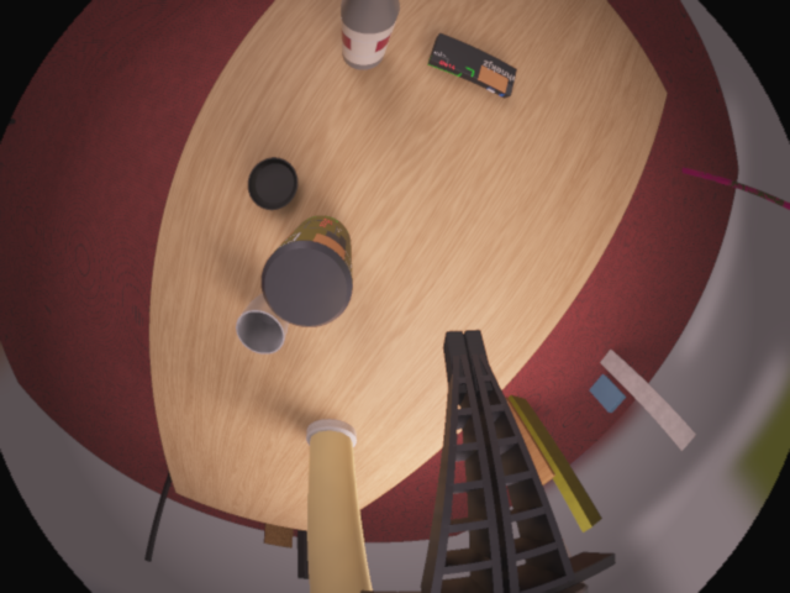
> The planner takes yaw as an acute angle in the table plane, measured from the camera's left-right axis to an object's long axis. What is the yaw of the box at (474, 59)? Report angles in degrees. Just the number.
15
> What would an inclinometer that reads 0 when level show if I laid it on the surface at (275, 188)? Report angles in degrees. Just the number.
0
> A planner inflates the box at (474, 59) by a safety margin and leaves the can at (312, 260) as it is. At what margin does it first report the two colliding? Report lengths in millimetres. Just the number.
203
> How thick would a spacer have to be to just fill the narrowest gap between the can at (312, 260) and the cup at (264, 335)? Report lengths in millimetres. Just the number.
40
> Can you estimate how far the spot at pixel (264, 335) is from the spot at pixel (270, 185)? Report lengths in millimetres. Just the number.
170
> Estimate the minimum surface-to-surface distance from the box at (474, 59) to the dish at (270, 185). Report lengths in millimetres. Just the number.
182
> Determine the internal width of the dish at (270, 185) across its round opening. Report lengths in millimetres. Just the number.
53
